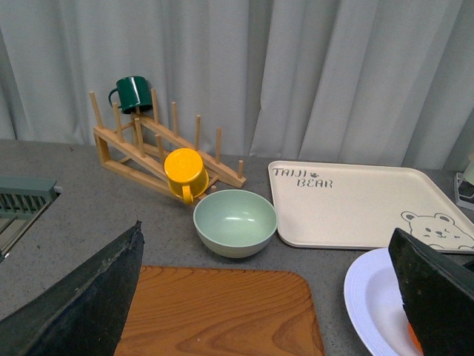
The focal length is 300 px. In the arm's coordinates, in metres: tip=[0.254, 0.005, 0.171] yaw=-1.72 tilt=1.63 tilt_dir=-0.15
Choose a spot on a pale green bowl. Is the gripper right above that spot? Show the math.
Pale green bowl: pixel (234, 219)
Spot straight below the gripper: below the picture
Error right in the picture ≈ -0.005 m
Error up in the picture ≈ 0.363 m
Picture right, in the arm's axes = (cos(yaw), sin(yaw)) = (cos(-1.72), sin(-1.72)) = (-0.149, -0.989)
Picture up, in the arm's axes = (-sin(yaw), cos(yaw)) = (0.989, -0.149)
Move = error right × picture right + error up × picture up = -0.005 × (-0.149, -0.989) + 0.363 × (0.989, -0.149) = (0.360, -0.049) m
New position = tip + move = (0.254, 0.005) + (0.360, -0.049) = (0.614, -0.044) m
Length of the move = √(0.360² + (-0.049)²) = 0.363 m
Lined up (within 0.02 m)? 0.363 ≥ 0.02, so no
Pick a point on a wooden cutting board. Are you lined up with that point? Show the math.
Wooden cutting board: pixel (188, 311)
Spot straight below the gripper: below the picture
Error right in the picture ≈ -0.064 m
Error up in the picture ≈ 0.186 m
Picture right, in the arm's axes = (cos(yaw), sin(yaw)) = (cos(-1.72), sin(-1.72)) = (-0.149, -0.989)
Picture up, in the arm's axes = (-sin(yaw), cos(yaw)) = (0.989, -0.149)
Move = error right × picture right + error up × picture up = -0.064 × (-0.149, -0.989) + 0.186 × (0.989, -0.149) = (0.193, 0.036) m
New position = tip + move = (0.254, 0.005) + (0.193, 0.036) = (0.447, 0.041) m
Length of the move = √(0.193² + 0.036²) = 0.196 m
Lined up (within 0.02 m)? 0.196 ≥ 0.02, so no
